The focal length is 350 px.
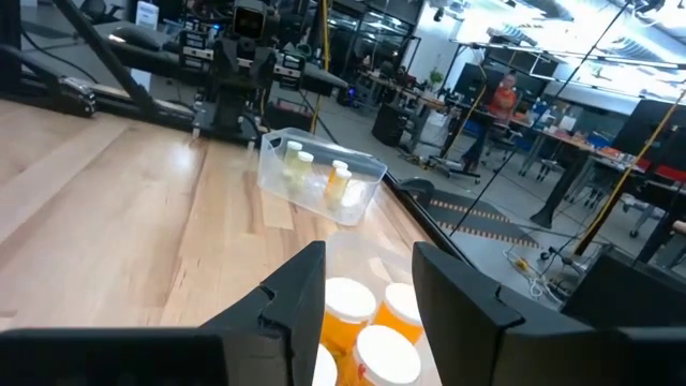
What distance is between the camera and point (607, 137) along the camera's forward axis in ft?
13.00

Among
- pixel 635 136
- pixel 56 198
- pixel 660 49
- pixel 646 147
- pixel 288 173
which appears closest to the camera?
pixel 56 198

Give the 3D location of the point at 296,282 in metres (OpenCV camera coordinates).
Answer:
(-0.010, 0.019, 0.076)

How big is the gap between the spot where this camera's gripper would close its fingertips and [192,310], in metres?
0.24

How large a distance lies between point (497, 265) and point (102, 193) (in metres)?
2.88

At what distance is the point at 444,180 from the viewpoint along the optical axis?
14.147 feet

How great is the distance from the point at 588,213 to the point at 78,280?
5554 mm

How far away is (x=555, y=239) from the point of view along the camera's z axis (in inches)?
152.39

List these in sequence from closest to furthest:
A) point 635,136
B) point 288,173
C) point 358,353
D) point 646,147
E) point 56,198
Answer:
1. point 358,353
2. point 56,198
3. point 288,173
4. point 646,147
5. point 635,136

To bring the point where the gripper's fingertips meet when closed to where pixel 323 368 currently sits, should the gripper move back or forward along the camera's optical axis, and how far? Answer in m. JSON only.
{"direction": "forward", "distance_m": 0.093}

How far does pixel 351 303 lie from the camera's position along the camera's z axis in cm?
25.9

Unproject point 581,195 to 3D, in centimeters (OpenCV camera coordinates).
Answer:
(330.1, 1.2, 474.4)

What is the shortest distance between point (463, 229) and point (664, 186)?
1.47 m

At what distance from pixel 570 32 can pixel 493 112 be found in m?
1.48

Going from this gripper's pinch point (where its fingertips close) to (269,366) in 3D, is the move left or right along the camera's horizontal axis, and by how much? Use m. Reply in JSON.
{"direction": "left", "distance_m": 0.020}

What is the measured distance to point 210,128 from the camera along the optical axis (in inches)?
26.58

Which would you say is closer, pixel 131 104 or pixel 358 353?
pixel 358 353

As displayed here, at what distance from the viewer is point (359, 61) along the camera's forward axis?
498.8 cm

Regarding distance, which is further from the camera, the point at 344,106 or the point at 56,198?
the point at 344,106

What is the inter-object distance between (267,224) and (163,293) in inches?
7.08

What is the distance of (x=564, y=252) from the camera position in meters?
3.24

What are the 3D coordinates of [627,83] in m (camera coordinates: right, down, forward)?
(3.609, -1.405, 4.344)

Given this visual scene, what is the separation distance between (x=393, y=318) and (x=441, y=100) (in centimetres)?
493.5

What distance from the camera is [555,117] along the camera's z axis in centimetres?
458.0

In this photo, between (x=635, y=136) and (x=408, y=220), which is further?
(x=635, y=136)

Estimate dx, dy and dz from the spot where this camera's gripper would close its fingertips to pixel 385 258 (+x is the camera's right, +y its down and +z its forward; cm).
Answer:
(3.2, 4.3, 22.6)

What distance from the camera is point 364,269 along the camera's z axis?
0.35 metres
